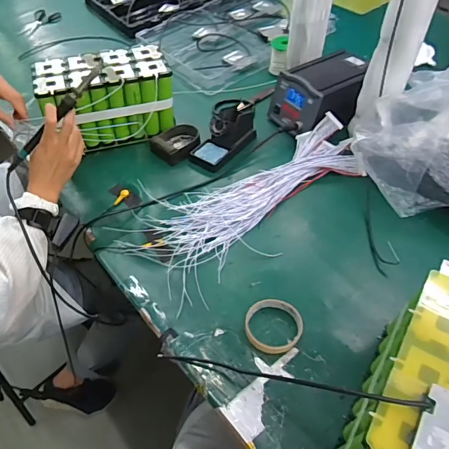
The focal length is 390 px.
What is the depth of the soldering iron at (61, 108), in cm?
66.5
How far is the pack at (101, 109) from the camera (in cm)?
85.6
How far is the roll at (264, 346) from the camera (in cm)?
59.4
